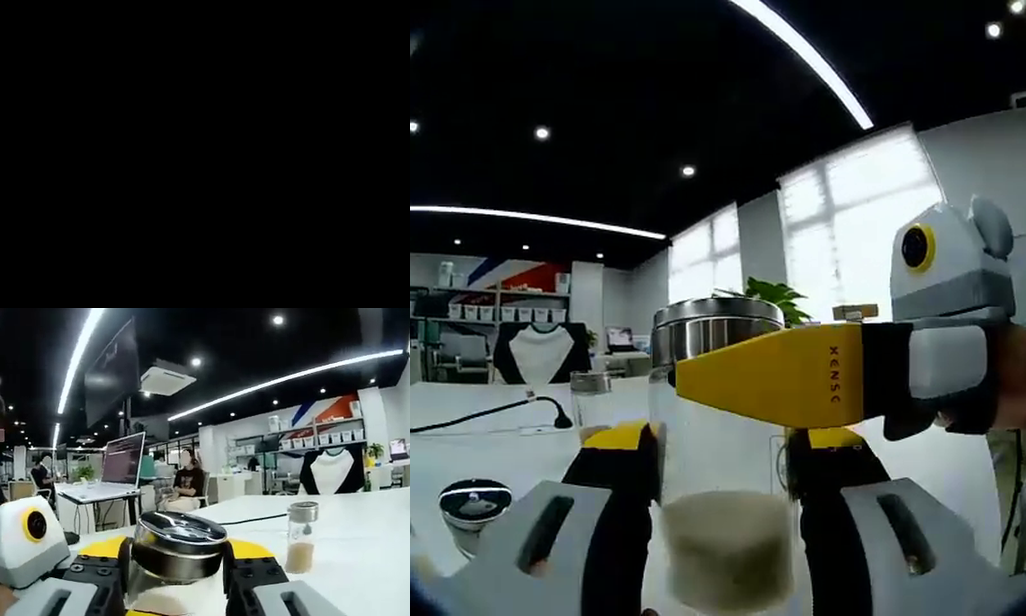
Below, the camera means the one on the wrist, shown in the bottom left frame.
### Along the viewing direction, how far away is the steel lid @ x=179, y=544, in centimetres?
8.6

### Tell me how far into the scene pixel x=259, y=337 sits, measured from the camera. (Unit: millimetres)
2555

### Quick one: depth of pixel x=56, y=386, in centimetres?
282.9

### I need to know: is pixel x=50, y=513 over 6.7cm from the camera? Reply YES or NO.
YES

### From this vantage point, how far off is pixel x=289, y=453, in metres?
4.915

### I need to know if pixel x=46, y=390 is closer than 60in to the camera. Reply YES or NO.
NO

